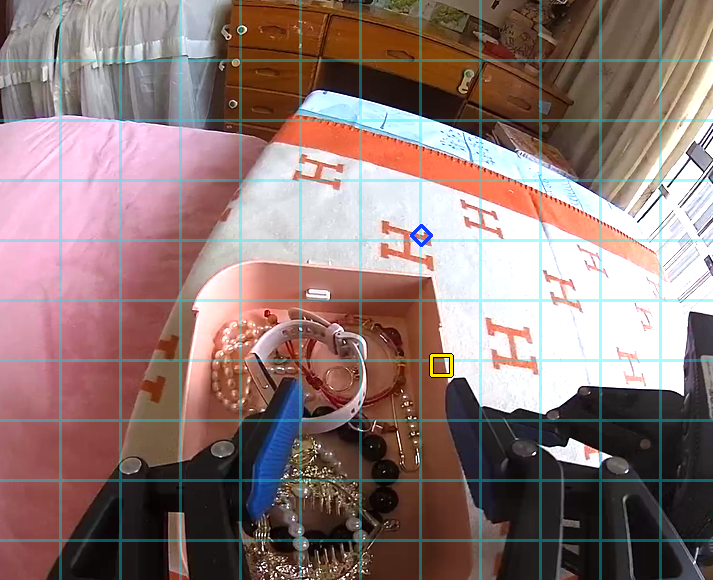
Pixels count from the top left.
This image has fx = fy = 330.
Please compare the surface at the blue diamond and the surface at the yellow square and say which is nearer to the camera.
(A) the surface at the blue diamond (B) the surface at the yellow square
(B) the surface at the yellow square

